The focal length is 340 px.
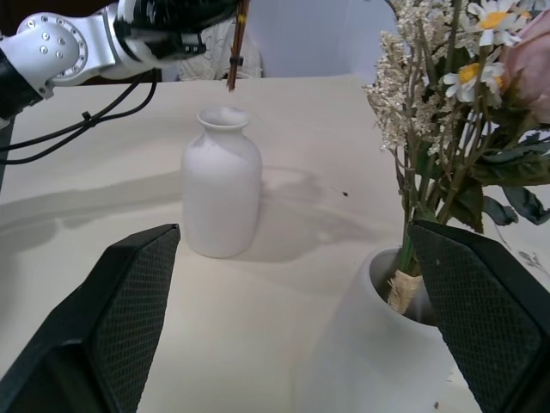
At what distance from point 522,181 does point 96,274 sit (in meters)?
0.15

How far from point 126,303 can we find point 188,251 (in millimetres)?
295

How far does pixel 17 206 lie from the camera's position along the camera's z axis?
1.230 ft

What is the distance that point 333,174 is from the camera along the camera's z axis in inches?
19.59

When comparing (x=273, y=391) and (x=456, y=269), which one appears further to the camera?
(x=273, y=391)

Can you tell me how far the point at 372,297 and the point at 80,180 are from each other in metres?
0.39

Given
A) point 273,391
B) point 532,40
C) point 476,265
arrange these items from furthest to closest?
point 273,391 > point 532,40 > point 476,265

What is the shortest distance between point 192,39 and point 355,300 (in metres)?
0.23

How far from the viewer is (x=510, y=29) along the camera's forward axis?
12.6 centimetres

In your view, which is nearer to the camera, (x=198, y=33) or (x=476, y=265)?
(x=476, y=265)

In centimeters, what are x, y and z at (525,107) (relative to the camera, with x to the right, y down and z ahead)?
(9.7, -3.7, 12.8)

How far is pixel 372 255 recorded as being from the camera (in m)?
0.18

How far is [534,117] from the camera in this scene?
0.13m

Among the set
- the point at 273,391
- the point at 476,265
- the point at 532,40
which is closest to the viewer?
the point at 476,265

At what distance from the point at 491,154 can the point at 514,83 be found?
0.03 m

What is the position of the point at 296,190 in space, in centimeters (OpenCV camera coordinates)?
(3.6, -2.0, 45.5)

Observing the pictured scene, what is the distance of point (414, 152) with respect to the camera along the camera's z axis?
0.528 feet

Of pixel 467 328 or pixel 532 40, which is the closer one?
pixel 467 328

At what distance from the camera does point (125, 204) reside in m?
0.40

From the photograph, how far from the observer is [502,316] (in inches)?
2.50

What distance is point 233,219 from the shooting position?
1.044 feet

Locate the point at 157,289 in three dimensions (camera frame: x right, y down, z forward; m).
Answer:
(-0.027, 0.021, 0.082)

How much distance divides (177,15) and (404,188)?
0.21 metres
